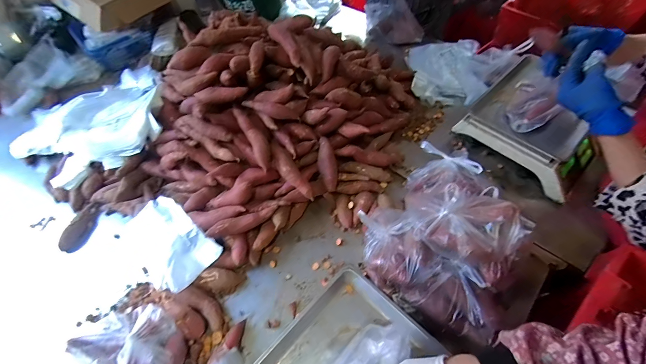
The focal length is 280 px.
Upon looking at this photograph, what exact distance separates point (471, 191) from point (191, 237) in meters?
0.646

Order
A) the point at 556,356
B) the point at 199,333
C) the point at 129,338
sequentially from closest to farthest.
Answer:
1. the point at 556,356
2. the point at 129,338
3. the point at 199,333

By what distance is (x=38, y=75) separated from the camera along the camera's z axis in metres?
1.070

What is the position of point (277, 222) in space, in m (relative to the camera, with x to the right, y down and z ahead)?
(-0.106, 0.094, 0.653)

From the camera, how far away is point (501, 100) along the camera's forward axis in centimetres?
75.7

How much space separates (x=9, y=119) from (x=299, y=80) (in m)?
1.087

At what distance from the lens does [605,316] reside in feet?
1.619

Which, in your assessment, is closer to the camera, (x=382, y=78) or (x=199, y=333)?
(x=199, y=333)

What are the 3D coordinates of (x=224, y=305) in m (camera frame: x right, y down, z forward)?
(-0.221, 0.277, 0.636)

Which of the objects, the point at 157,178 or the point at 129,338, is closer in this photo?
the point at 129,338

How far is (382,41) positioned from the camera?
3.570 ft

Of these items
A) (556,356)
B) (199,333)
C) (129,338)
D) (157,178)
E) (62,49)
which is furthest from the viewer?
(62,49)

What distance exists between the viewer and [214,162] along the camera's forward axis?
705 millimetres

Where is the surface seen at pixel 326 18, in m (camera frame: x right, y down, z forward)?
(0.013, -0.701, 1.218)

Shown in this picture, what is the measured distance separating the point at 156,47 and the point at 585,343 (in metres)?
1.393

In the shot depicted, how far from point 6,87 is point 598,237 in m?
1.893

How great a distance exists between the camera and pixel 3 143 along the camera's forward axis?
102.3 centimetres

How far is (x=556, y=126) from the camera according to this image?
0.685 metres

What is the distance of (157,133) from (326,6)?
36.73 inches

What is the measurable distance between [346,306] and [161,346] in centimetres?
35.1

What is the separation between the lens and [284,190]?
0.696m

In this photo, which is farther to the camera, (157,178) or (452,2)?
(452,2)

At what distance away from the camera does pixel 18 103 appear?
1001 millimetres
